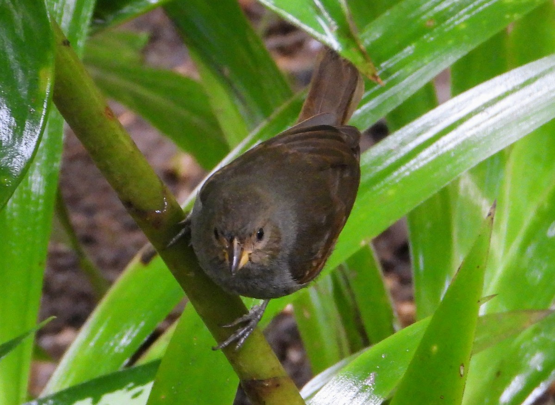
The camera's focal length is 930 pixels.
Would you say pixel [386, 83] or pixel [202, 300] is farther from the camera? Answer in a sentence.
The farther one is pixel [386, 83].
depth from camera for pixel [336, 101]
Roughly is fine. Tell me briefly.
Estimated at 30 cm.
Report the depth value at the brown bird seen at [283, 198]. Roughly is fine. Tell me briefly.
29 cm or so.
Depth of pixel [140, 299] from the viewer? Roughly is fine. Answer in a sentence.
It's 26 cm away.
